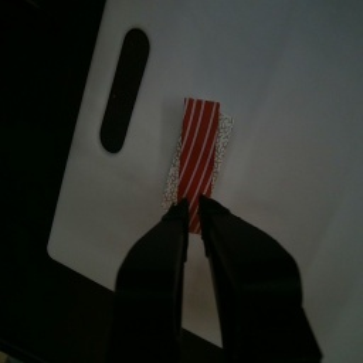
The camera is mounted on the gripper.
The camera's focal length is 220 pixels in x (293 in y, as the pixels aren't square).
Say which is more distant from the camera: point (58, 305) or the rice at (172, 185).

point (58, 305)

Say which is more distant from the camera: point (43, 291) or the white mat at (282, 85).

point (43, 291)

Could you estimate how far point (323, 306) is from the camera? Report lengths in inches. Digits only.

8.4

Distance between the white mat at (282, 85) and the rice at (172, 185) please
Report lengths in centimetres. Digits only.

11.1

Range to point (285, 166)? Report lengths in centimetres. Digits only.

19.5

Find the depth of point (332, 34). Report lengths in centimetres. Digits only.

17.5

